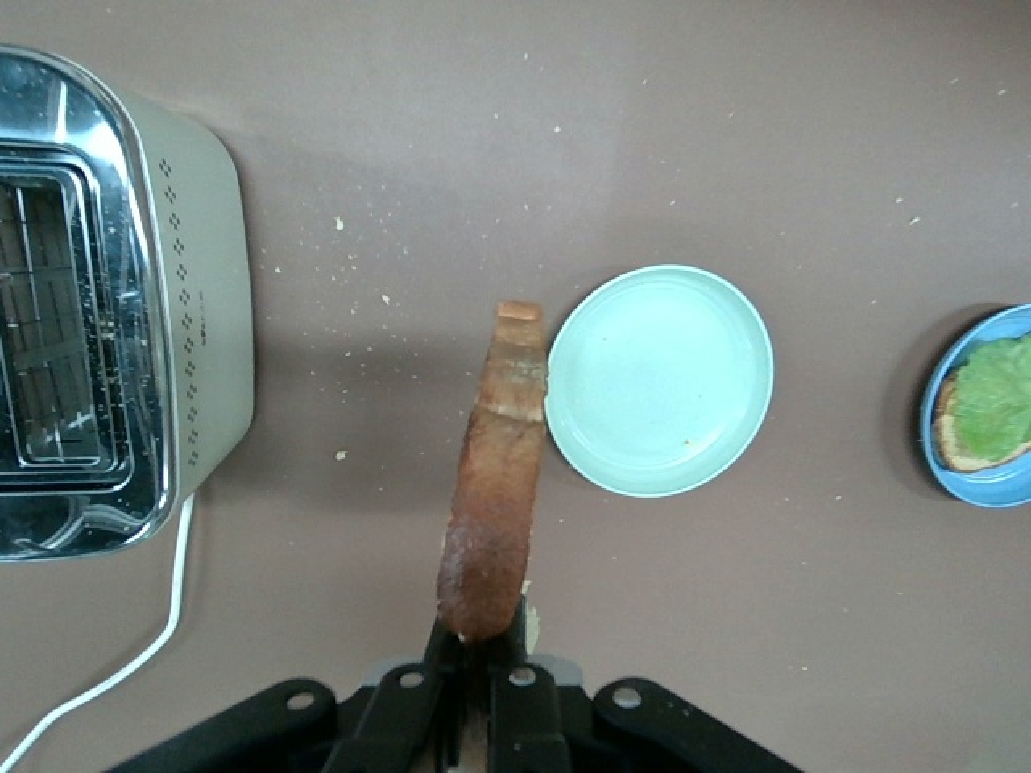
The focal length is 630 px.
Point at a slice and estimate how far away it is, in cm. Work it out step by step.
Pixel: (492, 482)
Edge pixels: (458, 465), (538, 479)
Apparent size = √((538 − 458)² + (479 − 465)²) = 81 px
Real size ≈ 1.9 cm
Distance from the camera = focal length × real size ÷ apparent size = 630 × 1.9 ÷ 81 = 14.8 cm
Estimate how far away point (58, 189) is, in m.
0.290
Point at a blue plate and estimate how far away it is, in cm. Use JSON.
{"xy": [933, 422], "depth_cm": 57.0}
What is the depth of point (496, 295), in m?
0.502
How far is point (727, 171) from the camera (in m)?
0.503
